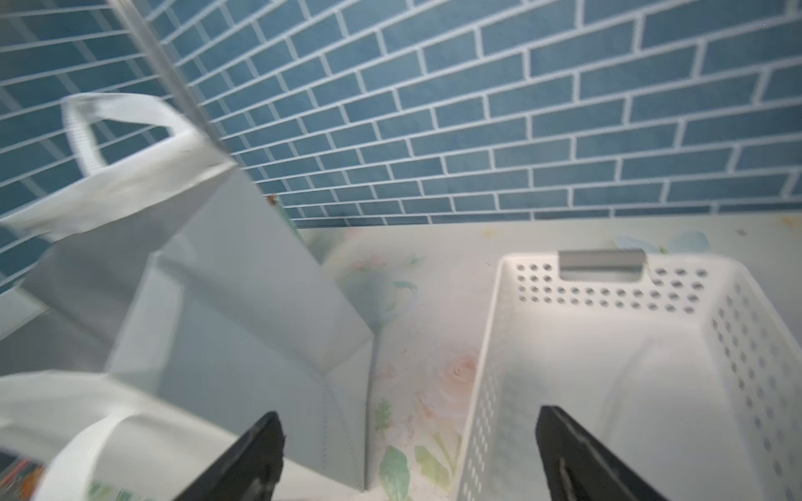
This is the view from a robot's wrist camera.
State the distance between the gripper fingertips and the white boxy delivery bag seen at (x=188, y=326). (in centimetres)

roughly 15.3 cm

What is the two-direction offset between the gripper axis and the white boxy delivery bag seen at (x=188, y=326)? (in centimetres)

It's 13.3 cm to the left and 2.2 cm down.

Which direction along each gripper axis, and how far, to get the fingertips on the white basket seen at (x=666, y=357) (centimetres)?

The hand-frame displacement from the fingertips to the white basket seen at (x=666, y=357) is 26.9 cm to the right, 12.6 cm down and 15.7 cm forward.

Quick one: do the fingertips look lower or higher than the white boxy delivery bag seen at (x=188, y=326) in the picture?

In the picture, the fingertips appear lower than the white boxy delivery bag seen at (x=188, y=326).

